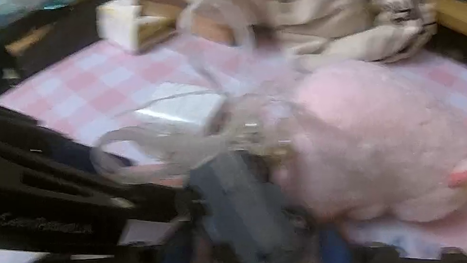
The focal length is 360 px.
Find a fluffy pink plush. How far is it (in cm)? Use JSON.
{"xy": [385, 148], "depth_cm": 14.9}
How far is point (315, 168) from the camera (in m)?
0.160
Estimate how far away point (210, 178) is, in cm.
13.7
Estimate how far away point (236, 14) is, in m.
0.301
